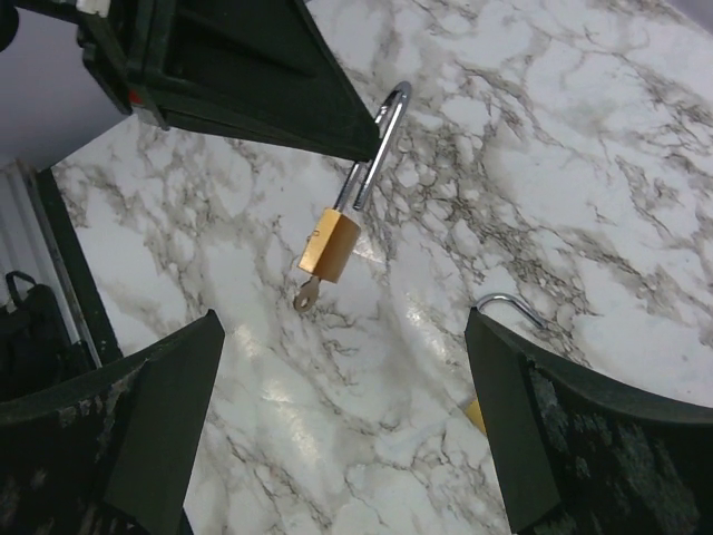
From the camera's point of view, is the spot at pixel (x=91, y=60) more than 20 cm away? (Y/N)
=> N.
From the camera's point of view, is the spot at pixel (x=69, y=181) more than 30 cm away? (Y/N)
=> Y.
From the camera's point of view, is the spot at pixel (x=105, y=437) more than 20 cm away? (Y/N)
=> N.
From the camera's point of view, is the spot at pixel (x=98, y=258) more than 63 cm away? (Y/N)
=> N.
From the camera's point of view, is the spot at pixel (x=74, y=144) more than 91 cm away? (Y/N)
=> N.
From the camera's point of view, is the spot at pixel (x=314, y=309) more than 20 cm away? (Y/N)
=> Y.
